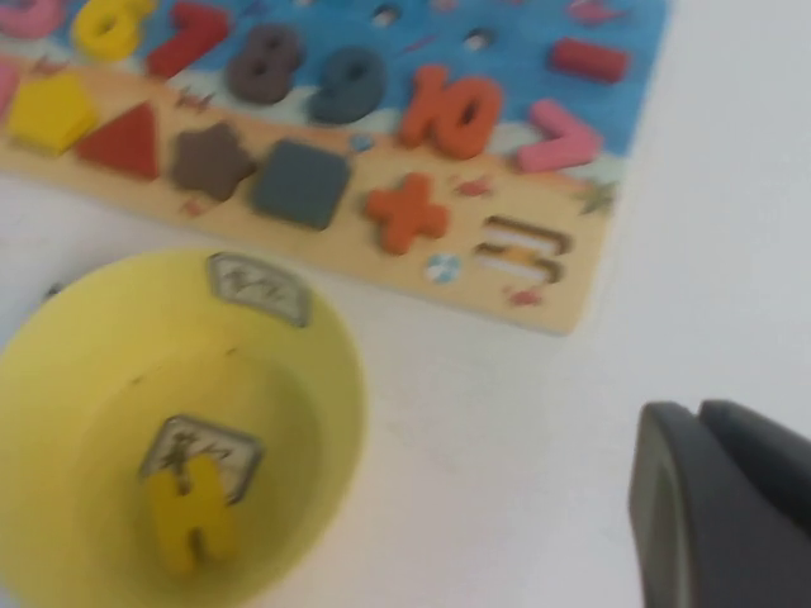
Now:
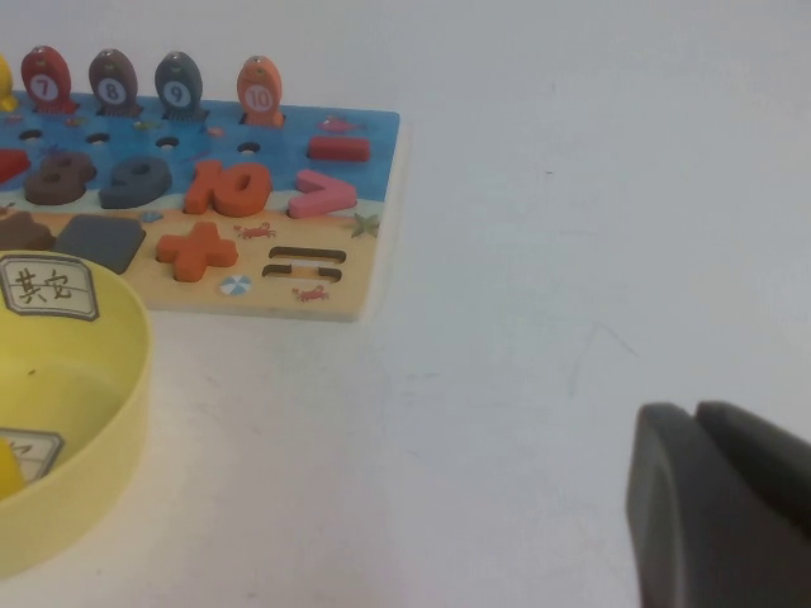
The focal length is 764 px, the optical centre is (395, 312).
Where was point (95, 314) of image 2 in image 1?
[302, 324]
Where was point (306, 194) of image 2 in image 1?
[538, 140]
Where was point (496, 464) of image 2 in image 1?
hidden
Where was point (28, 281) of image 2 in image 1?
[239, 277]
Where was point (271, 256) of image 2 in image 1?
[486, 226]
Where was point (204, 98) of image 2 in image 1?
out of view
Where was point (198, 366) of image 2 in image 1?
[395, 366]
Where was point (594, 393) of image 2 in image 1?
out of view
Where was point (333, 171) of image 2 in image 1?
[574, 98]
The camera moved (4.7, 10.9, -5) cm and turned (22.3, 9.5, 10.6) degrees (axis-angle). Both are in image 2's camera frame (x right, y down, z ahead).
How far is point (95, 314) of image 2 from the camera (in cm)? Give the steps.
In image 1: (302, 324)
Lens distortion: small
With the camera's turn undone = (302, 324) rotated by (-22.3, -9.5, -10.6) degrees = (188, 678)
Disparity in y = 678 - 314 = 364 px
Pixels from centre = 678 - 312 = 366 px
Depth = (focal length * move down - pixels from centre * move ahead) / disparity = (764 * 10.9 - 366 * (-5)) / 364 = (8327.6 - (-1830)) / 364 = 10157.6 / 364 = 27.9 cm
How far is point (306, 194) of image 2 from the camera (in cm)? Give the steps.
In image 1: (538, 140)
Lens distortion: small
With the camera's turn undone = (538, 140) rotated by (-22.3, -9.5, -10.6) degrees = (402, 430)
Disparity in y = 430 - 194 = 236 px
Pixels from centre = 430 - 312 = 118 px
Depth = (focal length * move down - pixels from centre * move ahead) / disparity = (764 * 10.9 - 118 * (-5)) / 236 = (8327.6 - (-590)) / 236 = 8917.6 / 236 = 37.8 cm
